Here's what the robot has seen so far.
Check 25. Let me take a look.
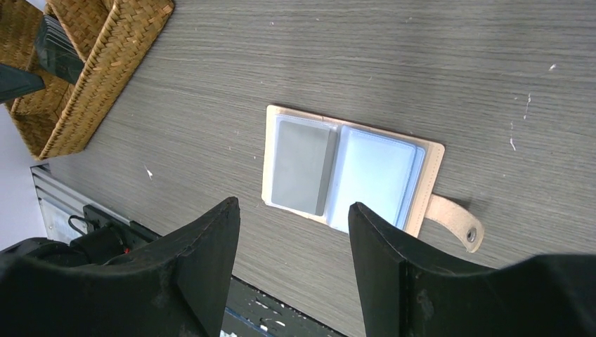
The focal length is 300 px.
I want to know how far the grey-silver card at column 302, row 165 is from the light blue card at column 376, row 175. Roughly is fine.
0.07 meters

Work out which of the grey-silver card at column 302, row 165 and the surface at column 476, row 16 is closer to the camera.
the surface at column 476, row 16

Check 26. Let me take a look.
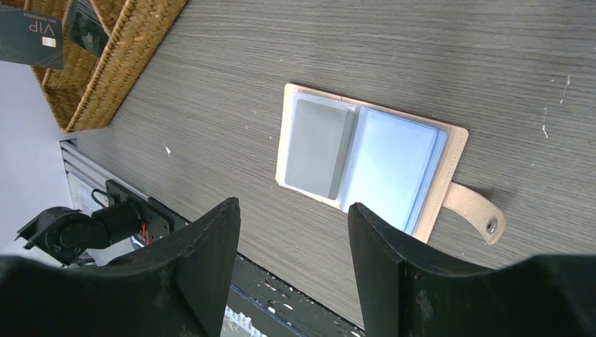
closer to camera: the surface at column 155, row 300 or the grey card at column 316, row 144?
the surface at column 155, row 300

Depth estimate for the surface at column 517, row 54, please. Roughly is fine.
0.19 meters

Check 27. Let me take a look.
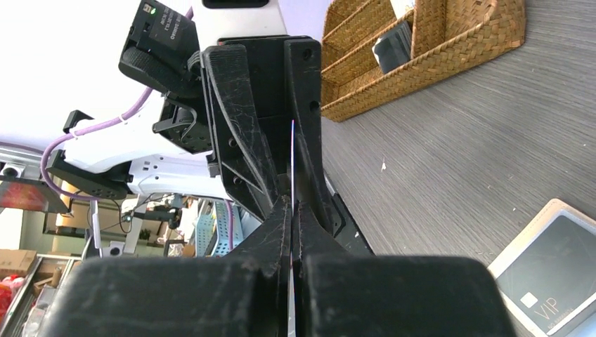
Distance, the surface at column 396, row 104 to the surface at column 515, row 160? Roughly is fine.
0.21 meters

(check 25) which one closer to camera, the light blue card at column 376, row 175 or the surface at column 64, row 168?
the light blue card at column 376, row 175

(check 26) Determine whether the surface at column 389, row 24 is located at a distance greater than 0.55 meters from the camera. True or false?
false

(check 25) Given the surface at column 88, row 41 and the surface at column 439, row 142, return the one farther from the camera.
the surface at column 88, row 41

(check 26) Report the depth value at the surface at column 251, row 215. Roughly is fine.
0.37 meters

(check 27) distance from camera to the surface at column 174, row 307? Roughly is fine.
0.03 meters

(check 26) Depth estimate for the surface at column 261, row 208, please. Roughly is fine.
0.36 meters

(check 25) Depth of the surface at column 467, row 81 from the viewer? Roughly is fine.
0.21 meters

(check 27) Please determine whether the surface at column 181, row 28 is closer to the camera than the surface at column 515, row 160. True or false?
true

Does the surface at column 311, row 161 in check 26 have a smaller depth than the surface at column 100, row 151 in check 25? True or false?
true

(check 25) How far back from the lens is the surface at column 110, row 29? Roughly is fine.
0.29 meters

